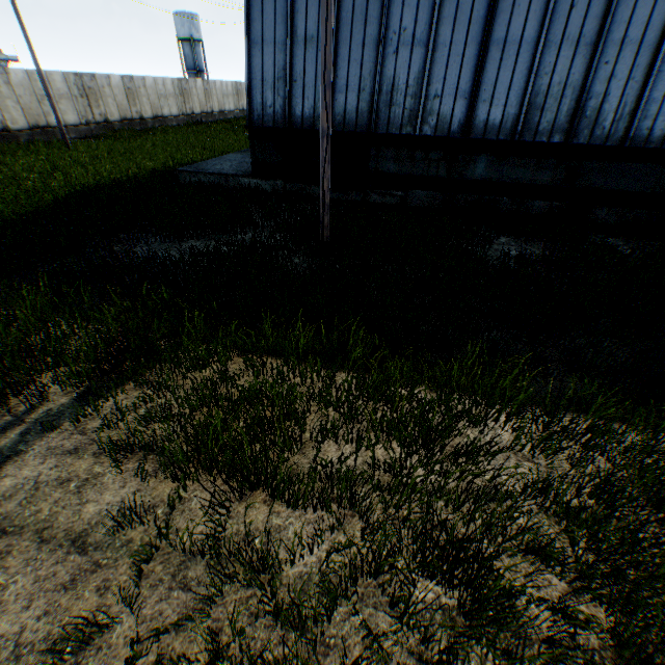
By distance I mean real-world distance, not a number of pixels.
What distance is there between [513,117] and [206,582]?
12660 mm

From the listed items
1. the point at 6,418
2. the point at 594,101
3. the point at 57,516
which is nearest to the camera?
the point at 57,516

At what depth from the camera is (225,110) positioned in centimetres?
3844

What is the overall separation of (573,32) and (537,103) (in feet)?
5.38

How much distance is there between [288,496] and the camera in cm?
315

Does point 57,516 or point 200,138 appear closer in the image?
point 57,516

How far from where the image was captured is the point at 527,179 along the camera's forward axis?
410 inches

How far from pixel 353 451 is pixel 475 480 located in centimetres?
131

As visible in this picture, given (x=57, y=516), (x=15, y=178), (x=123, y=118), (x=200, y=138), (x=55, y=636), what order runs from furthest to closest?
(x=123, y=118)
(x=200, y=138)
(x=15, y=178)
(x=57, y=516)
(x=55, y=636)

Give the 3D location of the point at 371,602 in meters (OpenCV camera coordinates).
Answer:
(0.31, 2.16, 2.66)

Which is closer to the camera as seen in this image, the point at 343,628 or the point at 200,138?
the point at 343,628

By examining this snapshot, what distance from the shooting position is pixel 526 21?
896cm

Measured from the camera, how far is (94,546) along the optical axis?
9.62 ft

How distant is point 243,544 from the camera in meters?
2.97

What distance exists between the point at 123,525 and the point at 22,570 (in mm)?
768

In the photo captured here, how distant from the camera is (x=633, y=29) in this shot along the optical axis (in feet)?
28.1

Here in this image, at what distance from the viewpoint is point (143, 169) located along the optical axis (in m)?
14.1

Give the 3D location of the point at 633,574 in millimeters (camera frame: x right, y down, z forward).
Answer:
(2401, 1929, 2654)

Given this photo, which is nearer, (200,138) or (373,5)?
(373,5)

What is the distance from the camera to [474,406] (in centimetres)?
435

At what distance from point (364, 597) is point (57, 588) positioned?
247 centimetres

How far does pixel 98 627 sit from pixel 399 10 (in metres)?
13.9

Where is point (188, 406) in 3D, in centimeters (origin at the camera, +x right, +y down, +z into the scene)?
(-170, 88, 393)
